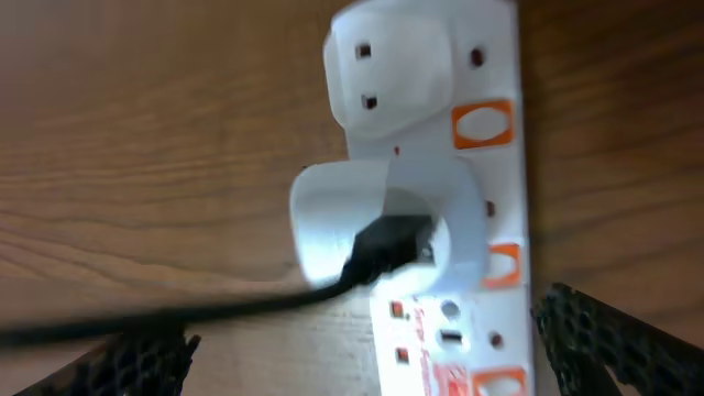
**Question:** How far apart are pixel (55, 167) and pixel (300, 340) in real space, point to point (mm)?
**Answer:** approx 224 mm

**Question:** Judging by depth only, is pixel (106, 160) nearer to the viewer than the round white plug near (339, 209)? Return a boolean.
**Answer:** false

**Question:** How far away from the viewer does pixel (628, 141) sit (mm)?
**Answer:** It's about 134 mm away.

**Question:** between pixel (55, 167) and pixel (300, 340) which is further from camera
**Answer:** That's pixel (55, 167).

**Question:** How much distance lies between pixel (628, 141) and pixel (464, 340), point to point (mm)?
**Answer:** Best guess: 101 mm.

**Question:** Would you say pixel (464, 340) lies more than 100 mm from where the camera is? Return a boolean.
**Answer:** true

